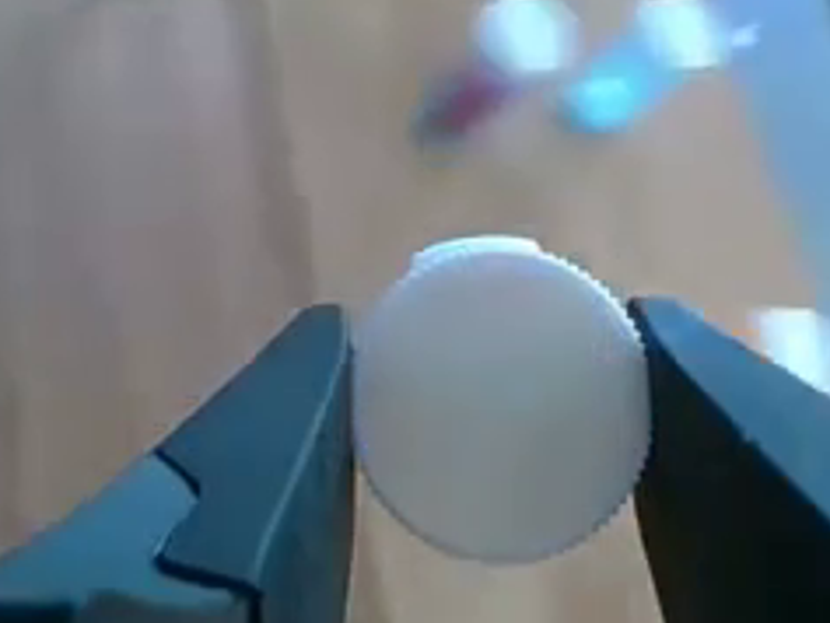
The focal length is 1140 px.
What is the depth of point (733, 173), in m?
0.42
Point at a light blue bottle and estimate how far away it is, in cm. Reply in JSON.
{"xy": [674, 43], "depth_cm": 35.8}
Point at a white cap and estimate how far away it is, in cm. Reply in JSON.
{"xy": [495, 344], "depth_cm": 9.4}
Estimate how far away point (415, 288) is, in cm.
9.5
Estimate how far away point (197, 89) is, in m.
0.52
